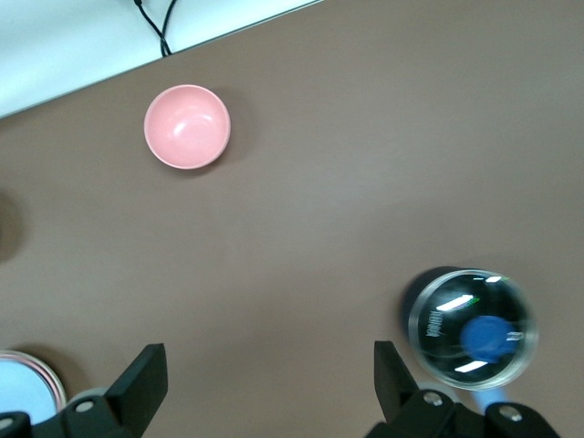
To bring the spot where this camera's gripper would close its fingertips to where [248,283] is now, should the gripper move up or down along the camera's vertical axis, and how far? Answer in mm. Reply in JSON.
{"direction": "down", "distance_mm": 48}

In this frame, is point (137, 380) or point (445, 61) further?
point (445, 61)

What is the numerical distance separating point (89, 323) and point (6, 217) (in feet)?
0.790

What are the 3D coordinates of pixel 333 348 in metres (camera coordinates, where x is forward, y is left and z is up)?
(0.600, -0.067, -0.218)

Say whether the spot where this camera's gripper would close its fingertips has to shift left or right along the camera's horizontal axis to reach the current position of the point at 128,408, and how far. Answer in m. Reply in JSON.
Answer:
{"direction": "left", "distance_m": 0.044}

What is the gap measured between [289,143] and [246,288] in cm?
26.0

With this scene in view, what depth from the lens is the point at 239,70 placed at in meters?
0.613

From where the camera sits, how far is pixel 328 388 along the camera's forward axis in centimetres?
59.9

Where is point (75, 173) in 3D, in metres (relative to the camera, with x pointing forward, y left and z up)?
(0.620, 0.388, 0.083)

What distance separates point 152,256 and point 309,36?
0.470 metres

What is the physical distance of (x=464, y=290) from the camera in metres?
0.467

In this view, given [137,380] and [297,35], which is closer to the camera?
[137,380]

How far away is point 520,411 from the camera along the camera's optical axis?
0.093m

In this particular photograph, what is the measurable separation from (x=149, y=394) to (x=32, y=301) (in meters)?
0.639

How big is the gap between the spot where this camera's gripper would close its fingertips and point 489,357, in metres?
0.407

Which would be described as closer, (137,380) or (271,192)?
(137,380)

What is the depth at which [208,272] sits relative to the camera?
0.610 m

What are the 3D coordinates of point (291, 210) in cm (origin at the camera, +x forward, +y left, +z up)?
(60.8, 0.5, 1.7)

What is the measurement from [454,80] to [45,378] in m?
0.850

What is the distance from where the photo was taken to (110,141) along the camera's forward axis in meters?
0.619

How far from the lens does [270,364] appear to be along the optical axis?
60.3cm

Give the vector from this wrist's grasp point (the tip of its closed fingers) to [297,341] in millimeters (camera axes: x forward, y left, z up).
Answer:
(438, -17, -147)

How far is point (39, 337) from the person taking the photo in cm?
61.5

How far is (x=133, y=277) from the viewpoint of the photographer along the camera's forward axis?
2.016 feet

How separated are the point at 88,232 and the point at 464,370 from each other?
635 mm
